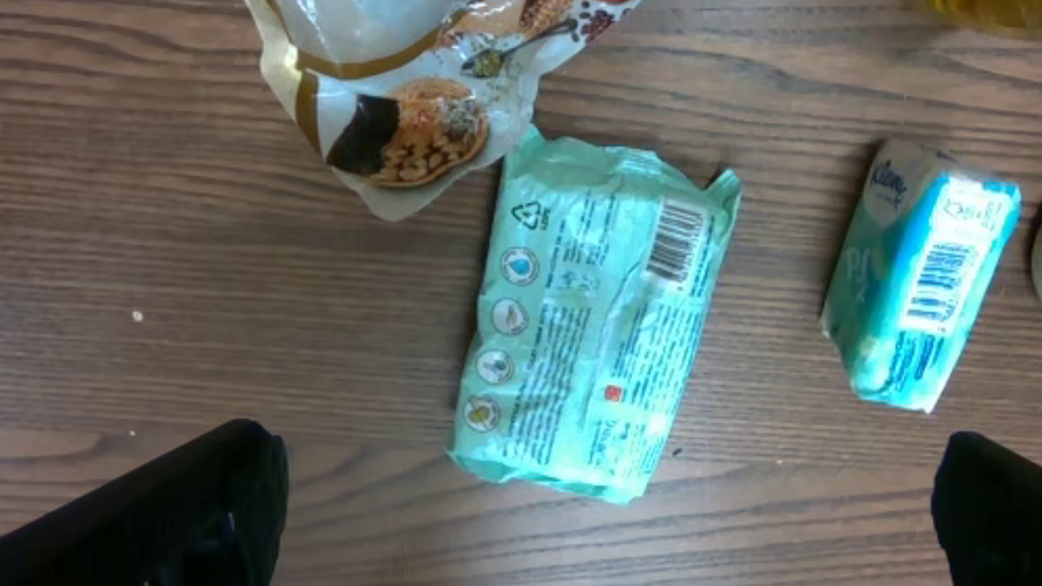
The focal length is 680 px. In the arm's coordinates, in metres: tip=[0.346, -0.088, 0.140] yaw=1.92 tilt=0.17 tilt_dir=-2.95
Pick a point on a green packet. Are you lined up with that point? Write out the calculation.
Green packet: pixel (609, 233)
Going straight down, the gripper lands at: (592, 215)
Offset right in the image ≈ 0.006 m
Offset up in the image ≈ -0.005 m
Image right, in the arm's axes = (cos(yaw), sin(yaw)) = (cos(1.92), sin(1.92)) = (-0.342, 0.940)
Image up, in the arm's axes = (-sin(yaw), cos(yaw)) = (-0.940, -0.342)
Move = offset right · image right + offset up · image up = 0.006 · (-0.342, 0.940) + (-0.005) · (-0.940, -0.342) = (0.003, 0.007) m
New position = tip + move = (0.346, -0.088) + (0.003, 0.007) = (0.349, -0.081) m
Distance to move = √(0.003² + 0.007²) = 0.008 m
Lined up (within 0.02 m)? 0.008 < 0.02, so yes
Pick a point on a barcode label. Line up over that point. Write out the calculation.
Barcode label: pixel (678, 237)
Going straight down, the gripper lands at: (592, 215)
Offset right in the image ≈ 0.027 m
Offset up in the image ≈ -0.007 m
Image right, in the arm's axes = (cos(yaw), sin(yaw)) = (cos(1.92), sin(1.92)) = (-0.342, 0.940)
Image up, in the arm's axes = (-sin(yaw), cos(yaw)) = (-0.940, -0.342)
Move = offset right · image right + offset up · image up = 0.027 · (-0.342, 0.940) + (-0.007) · (-0.940, -0.342) = (-0.003, 0.028) m
New position = tip + move = (0.346, -0.088) + (-0.003, 0.028) = (0.343, -0.060) m
Distance to move = √((-0.003)² + 0.028²) = 0.028 m
Lined up before moving (within 0.02 m)? 0.028 ≥ 0.02, so no
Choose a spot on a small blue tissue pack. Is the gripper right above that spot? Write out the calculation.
Small blue tissue pack: pixel (940, 210)
Going straight down, the gripper lands at: (592, 215)
Offset right in the image ≈ 0.095 m
Offset up in the image ≈ 0.010 m
Image right, in the arm's axes = (cos(yaw), sin(yaw)) = (cos(1.92), sin(1.92)) = (-0.342, 0.940)
Image up, in the arm's axes = (-sin(yaw), cos(yaw)) = (-0.940, -0.342)
Move = offset right · image right + offset up · image up = 0.095 · (-0.342, 0.940) + 0.010 · (-0.940, -0.342) = (-0.042, 0.086) m
New position = tip + move = (0.346, -0.088) + (-0.042, 0.086) = (0.304, -0.002) m
Distance to move = √((-0.042)² + 0.086²) = 0.096 m
Lined up (within 0.02 m)? 0.096 ≥ 0.02, so no
